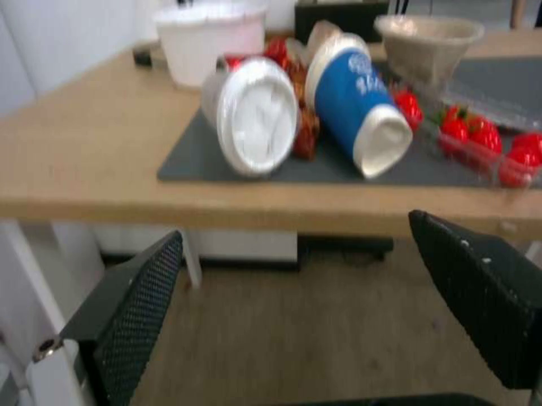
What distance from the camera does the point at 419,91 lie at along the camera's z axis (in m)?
0.374

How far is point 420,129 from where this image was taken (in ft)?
1.007

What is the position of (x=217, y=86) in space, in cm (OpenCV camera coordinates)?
(-6.2, -9.9, 29.4)

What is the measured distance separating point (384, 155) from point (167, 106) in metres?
0.348

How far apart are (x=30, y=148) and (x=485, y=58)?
2.594 ft

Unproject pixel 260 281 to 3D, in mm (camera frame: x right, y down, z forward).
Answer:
(-59, 233, 1156)

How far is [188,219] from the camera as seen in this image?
26.6 centimetres

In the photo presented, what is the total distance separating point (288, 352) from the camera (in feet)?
3.106

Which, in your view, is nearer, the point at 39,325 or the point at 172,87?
the point at 172,87

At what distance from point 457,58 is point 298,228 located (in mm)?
328

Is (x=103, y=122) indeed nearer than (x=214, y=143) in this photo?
No

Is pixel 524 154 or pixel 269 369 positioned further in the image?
pixel 269 369

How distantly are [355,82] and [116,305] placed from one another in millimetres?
262

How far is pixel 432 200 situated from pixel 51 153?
449 mm

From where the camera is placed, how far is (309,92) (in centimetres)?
32.4

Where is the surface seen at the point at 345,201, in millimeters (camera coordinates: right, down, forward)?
(67, -5, 257)

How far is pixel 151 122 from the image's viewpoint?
40.2 centimetres

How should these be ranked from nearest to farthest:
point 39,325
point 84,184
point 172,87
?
point 84,184, point 172,87, point 39,325

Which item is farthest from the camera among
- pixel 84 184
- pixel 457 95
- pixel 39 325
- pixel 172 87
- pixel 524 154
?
pixel 39 325

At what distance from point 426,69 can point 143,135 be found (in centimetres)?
42.4

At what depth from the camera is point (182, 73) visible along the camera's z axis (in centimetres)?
48.0

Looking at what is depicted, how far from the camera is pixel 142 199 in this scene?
0.269 m

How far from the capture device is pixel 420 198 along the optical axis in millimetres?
254
